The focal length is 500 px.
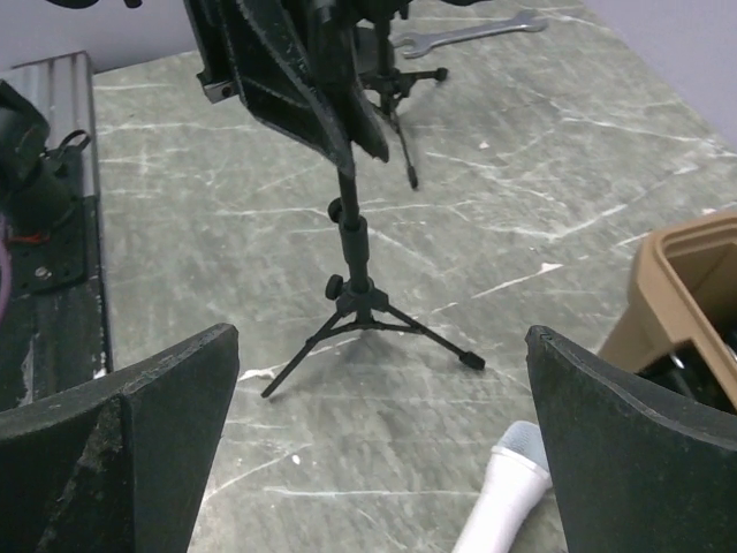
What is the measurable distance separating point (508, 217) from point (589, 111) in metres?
0.205

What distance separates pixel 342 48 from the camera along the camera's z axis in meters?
0.212

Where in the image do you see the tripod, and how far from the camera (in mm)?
(357, 294), 398 mm

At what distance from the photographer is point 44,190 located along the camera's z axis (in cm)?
51.1

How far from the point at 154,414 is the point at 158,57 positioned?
0.787 m

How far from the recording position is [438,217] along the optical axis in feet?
1.743

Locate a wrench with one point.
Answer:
[478,29]

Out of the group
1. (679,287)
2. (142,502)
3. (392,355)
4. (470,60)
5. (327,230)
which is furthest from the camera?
(470,60)

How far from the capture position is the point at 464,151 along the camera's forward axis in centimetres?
58.0

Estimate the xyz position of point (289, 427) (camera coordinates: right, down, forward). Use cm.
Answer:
(-6.6, 12.8, 42.7)

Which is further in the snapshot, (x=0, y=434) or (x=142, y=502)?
(x=142, y=502)

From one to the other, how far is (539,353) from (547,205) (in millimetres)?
436

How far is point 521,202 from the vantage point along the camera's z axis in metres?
0.535

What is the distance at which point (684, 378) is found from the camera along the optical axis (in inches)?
10.47

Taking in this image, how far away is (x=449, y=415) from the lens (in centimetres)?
42.1

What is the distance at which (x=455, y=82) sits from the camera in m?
0.646

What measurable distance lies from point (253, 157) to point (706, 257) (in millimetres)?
473

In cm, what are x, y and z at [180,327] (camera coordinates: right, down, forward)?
(-17.8, 4.9, 48.5)

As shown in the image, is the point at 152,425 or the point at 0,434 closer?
the point at 0,434
